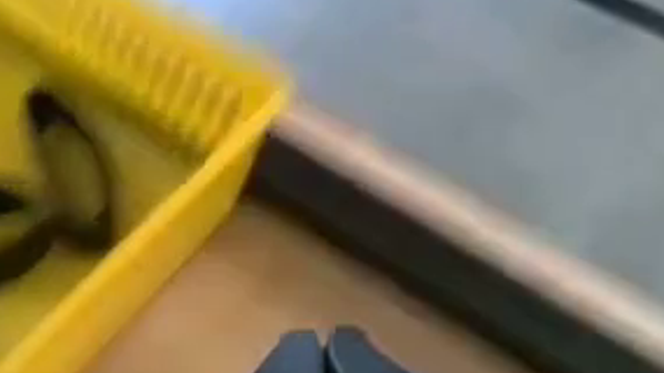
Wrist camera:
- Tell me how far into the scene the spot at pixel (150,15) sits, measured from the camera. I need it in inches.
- 8.6 in
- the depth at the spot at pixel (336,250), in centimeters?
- 24.1 cm
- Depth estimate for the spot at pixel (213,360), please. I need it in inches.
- 8.5 in
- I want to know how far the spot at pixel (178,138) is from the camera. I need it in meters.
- 0.244 m
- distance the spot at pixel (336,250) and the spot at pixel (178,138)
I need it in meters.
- 0.062 m
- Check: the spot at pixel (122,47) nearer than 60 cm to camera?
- yes
